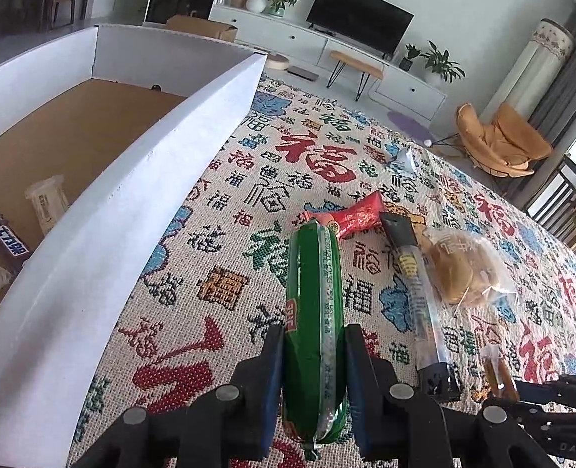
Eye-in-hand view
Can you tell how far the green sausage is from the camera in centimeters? Around 10.5 centimetres.
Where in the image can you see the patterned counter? [259, 192]
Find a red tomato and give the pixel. Not in the image.
